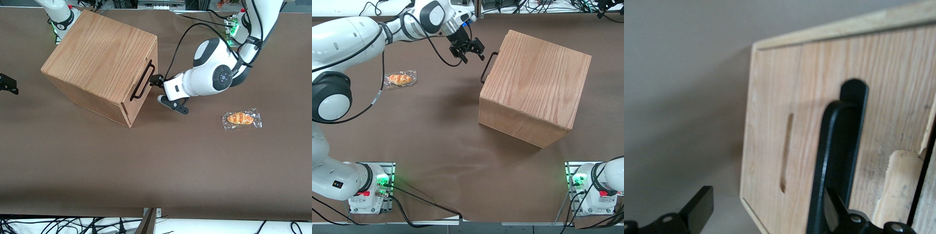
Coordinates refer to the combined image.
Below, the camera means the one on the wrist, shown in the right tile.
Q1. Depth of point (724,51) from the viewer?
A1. Roughly 0.340 metres.

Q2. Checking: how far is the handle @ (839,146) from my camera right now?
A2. It's about 0.171 metres away.

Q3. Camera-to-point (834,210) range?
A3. It's roughly 0.117 metres from the lens.

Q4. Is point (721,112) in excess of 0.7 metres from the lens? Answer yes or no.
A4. no

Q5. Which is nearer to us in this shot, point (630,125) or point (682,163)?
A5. Point (630,125), I think.

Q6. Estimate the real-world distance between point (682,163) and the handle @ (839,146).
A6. Best guess: 0.299 metres.

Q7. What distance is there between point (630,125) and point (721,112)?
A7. Roughly 0.142 metres in a straight line.

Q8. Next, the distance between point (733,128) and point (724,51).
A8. Looks like 0.149 metres.

